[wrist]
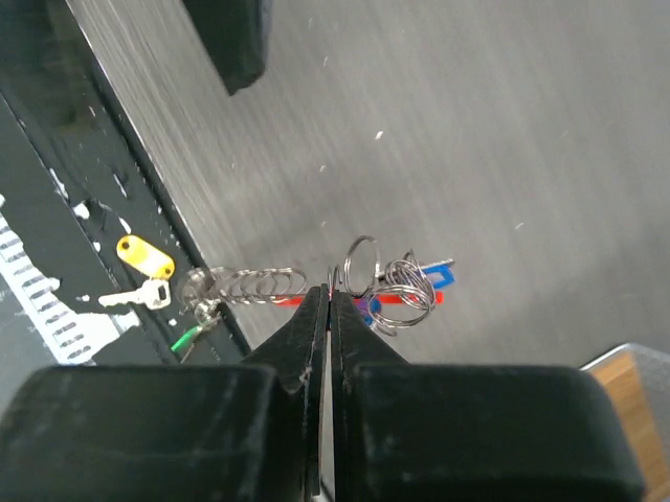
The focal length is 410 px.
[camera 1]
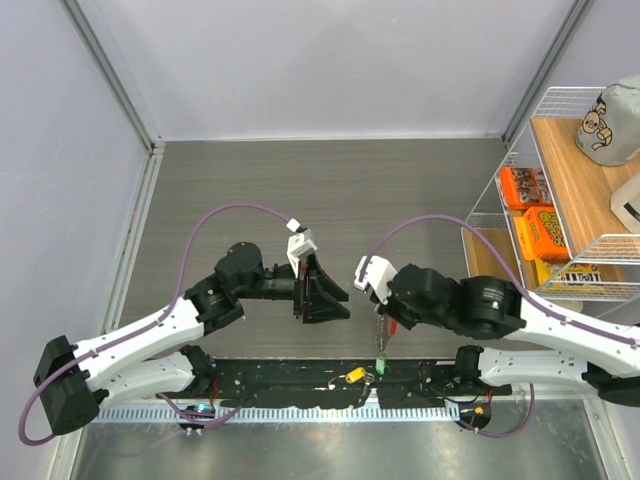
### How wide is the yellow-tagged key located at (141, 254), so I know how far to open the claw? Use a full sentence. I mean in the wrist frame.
From the image, the width of the yellow-tagged key located at (141, 254) is estimated at 2.4 centimetres.

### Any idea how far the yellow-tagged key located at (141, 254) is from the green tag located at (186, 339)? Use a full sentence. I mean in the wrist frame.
The direct distance between the yellow-tagged key located at (141, 254) and the green tag located at (186, 339) works out to 8.0 centimetres.

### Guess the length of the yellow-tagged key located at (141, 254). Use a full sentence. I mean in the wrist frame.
At its longest, the yellow-tagged key located at (141, 254) measures roughly 5.0 centimetres.

